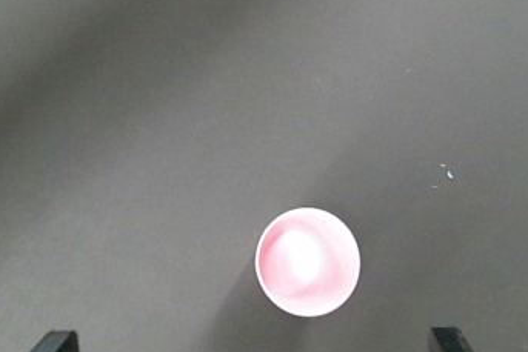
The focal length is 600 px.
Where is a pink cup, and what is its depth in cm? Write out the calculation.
Position in the image: (308, 259)
Opposite edges: (307, 208), (307, 315)
Span in pixels = 315 - 208 = 107 px
True span: about 7.6 cm
Depth = focal length * true span / span in pixels = 600 * 7.6 / 107 = 42.6 cm
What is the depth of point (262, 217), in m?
0.509
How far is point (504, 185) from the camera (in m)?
0.560
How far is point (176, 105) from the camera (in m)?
0.513
